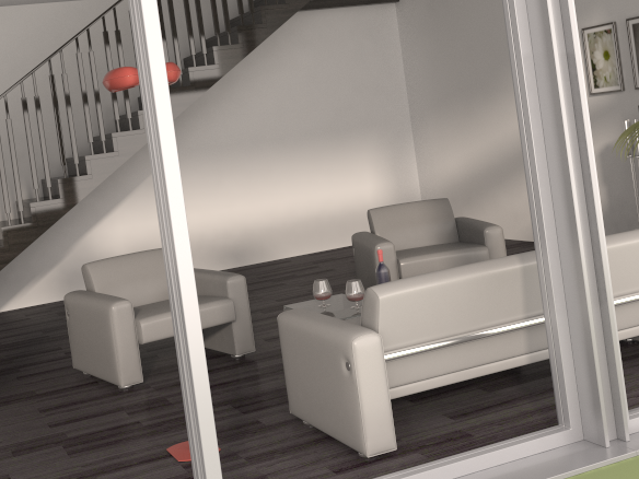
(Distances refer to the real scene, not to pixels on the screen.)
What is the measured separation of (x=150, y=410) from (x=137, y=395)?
38 cm

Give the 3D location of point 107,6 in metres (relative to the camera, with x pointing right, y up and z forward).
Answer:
(-2.19, 2.41, 9.74)

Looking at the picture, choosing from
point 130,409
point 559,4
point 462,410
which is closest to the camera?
point 559,4

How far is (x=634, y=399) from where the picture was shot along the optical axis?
4.56 metres

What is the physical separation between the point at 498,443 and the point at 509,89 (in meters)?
6.07

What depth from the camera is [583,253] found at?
387 centimetres

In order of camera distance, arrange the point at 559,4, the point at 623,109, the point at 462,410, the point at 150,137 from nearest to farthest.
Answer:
1. the point at 150,137
2. the point at 559,4
3. the point at 462,410
4. the point at 623,109

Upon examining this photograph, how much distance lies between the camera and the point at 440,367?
4394mm

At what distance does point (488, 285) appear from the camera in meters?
4.35

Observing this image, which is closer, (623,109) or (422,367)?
(422,367)

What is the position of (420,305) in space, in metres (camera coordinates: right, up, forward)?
(0.43, -0.28, 4.22)

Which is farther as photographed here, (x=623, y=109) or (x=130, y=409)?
(x=623, y=109)

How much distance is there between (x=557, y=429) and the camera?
13.3 ft

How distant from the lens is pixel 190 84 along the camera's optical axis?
9128mm

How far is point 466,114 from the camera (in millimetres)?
10238

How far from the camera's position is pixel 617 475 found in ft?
12.3

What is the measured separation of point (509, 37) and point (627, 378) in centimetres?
191

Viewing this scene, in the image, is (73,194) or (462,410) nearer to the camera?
(462,410)

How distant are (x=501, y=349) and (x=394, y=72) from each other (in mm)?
7078

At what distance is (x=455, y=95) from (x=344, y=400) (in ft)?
21.8

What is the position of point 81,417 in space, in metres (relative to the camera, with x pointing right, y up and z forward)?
(-1.31, -0.97, 5.38)

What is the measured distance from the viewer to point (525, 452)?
3.96m

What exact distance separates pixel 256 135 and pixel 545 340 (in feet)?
20.8
